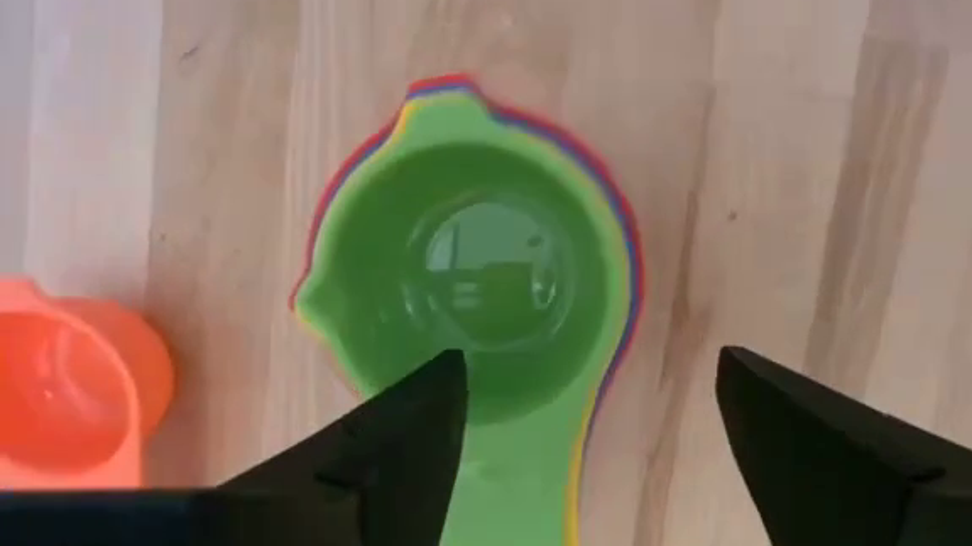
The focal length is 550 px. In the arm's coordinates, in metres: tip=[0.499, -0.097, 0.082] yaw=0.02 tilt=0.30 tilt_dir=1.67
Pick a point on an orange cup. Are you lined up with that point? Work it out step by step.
Orange cup: pixel (85, 357)
Spot straight below the gripper: (592, 361)
Offset right in the image ≈ -0.177 m
Offset up in the image ≈ -0.010 m
Image right, in the arm's axes = (cos(yaw), sin(yaw)) = (cos(0.02), sin(0.02)) = (1.000, 0.020)
Image up, in the arm's axes = (-sin(yaw), cos(yaw)) = (-0.020, 1.000)
Move = offset right * image right + offset up * image up = -0.177 * (1.000, 0.020) + (-0.010) * (-0.020, 1.000) = (-0.177, -0.014) m
New position = tip + move = (0.499, -0.097) + (-0.177, -0.014) = (0.322, -0.111) m
Distance to move = sqrt((-0.177)^2 + (-0.014)^2) = 0.178 m
Lined up (within 0.02 m)? 0.178 >= 0.02, so no
